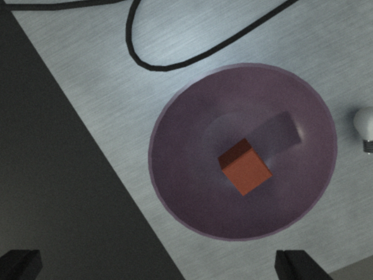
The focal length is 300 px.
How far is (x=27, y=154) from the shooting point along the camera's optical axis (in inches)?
11.60

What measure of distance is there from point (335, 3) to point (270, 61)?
0.233 ft

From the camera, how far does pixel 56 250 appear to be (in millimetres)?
329

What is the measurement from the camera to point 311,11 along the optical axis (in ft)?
0.85

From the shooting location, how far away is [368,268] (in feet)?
3.69

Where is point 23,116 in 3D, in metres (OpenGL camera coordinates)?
(-0.152, 0.022, -0.283)

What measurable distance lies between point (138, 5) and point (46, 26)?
0.08 m

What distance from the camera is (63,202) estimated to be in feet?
1.02

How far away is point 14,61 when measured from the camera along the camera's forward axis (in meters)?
0.27

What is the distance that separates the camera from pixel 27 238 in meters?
0.32

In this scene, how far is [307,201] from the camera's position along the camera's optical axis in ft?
0.89

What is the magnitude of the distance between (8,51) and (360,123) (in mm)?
320

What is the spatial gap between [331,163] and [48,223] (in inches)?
11.23

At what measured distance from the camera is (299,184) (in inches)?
11.04

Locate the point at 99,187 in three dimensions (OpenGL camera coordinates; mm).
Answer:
(-88, -49, -307)

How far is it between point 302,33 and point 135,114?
16.7 centimetres

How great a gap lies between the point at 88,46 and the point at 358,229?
33.4 cm

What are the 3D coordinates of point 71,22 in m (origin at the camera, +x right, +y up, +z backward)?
(-0.097, 0.100, -0.258)
